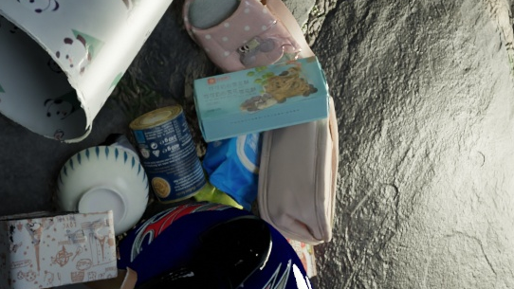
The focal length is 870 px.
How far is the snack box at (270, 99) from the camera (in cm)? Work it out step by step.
Edge pixels: (196, 112), (328, 86)
Actual size ~ 17.9 cm
Apparent size = sqrt((328 - 196)**2 + (112 - 86)**2) = 135 px
Depth = focal length * actual size / apparent size = 870 * 17.9 / 135 = 115.4 cm
